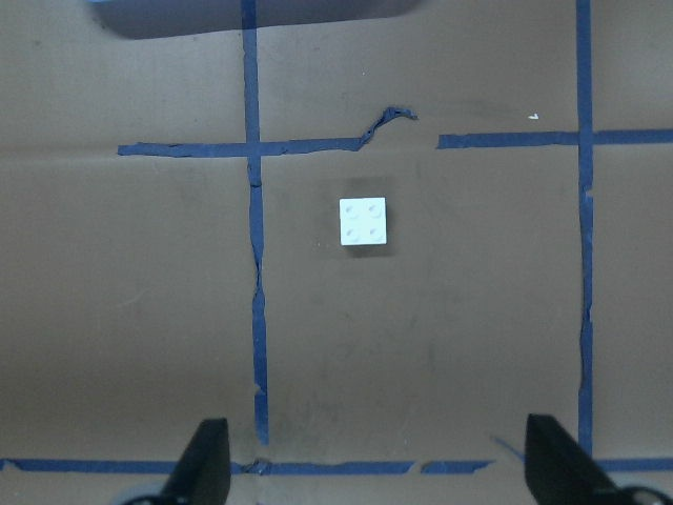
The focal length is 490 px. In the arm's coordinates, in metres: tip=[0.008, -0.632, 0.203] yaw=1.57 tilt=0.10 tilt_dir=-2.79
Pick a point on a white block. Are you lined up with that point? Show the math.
White block: at (361, 215)
Where the gripper would land: (365, 331)
Error right in the image ≈ -0.003 m
Error up in the image ≈ 0.084 m
Image right, in the arm's axes = (cos(yaw), sin(yaw)) = (cos(1.57), sin(1.57)) = (0.001, 1.000)
Image up, in the arm's axes = (-sin(yaw), cos(yaw)) = (-1.000, 0.001)
Move = error right * image right + error up * image up = -0.003 * (0.001, 1.000) + 0.084 * (-1.000, 0.001) = (-0.084, -0.003) m
Goal = tip + move = (0.008, -0.632) + (-0.084, -0.003) = (-0.076, -0.635) m
Distance to move = sqrt((-0.084)^2 + (-0.003)^2) = 0.084 m
Lined up (within 0.02 m)? 0.084 >= 0.02, so no
